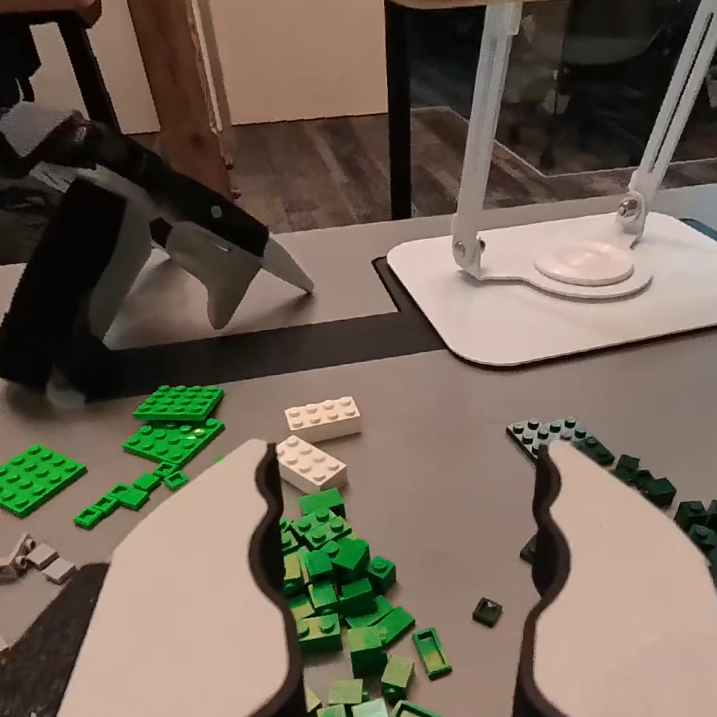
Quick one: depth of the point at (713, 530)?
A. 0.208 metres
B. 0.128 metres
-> A. 0.208 metres
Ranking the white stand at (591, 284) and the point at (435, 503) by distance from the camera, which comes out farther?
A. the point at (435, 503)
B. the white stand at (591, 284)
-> B. the white stand at (591, 284)
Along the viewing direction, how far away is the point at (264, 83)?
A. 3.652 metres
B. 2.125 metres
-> A. 3.652 metres
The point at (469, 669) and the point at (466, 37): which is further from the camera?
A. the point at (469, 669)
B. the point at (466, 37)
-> B. the point at (466, 37)
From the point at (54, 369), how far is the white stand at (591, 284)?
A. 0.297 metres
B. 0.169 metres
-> A. 0.297 metres
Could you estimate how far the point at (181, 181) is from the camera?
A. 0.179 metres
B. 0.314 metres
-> B. 0.314 metres
